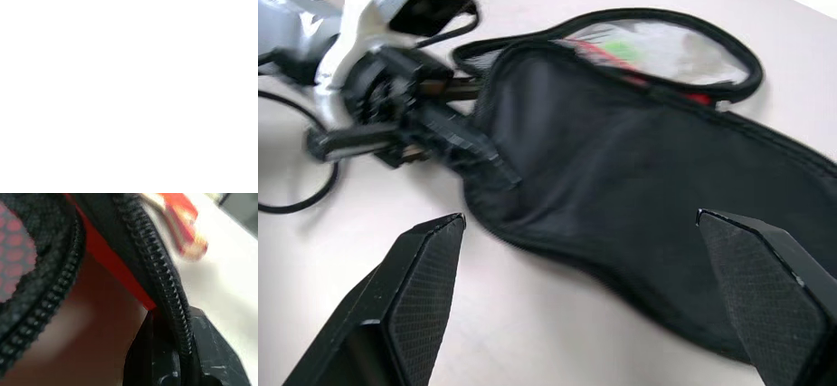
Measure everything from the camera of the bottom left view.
Prompt: Is the spot at <183, 343> nearer to the camera than the spot at <251, 345>, or the other way round?
Response: the spot at <183, 343>

Prompt: What distance is the spot at <181, 367> from the camera at?
Response: 6.3 centimeters

Prompt: If you measured straight from the zipper at <141, 226> to the spot at <39, 225> with a ruler, what would you get?
Response: 2.8 centimeters

